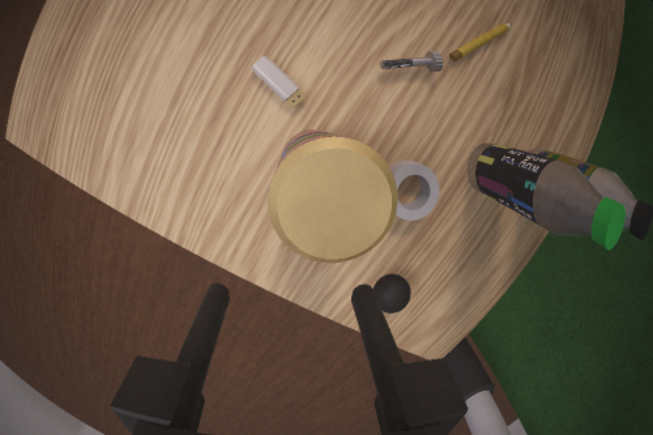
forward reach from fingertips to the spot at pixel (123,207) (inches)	4.8
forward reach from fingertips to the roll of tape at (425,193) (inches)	4.3
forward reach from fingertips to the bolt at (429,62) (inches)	4.1
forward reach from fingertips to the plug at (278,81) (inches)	4.3
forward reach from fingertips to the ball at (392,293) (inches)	3.4
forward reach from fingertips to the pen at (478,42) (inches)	4.3
